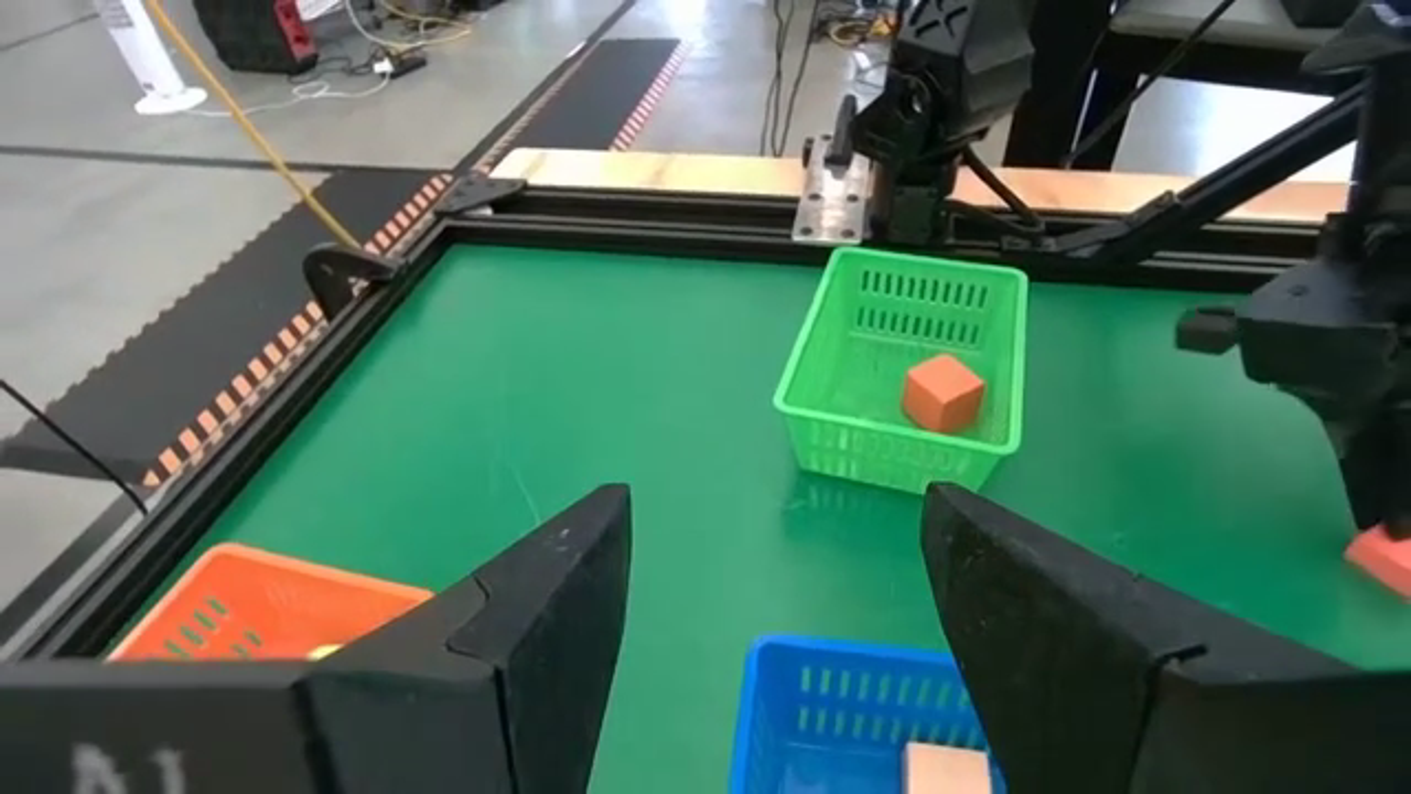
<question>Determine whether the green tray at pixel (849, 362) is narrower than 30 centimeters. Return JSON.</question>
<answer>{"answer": true}</answer>
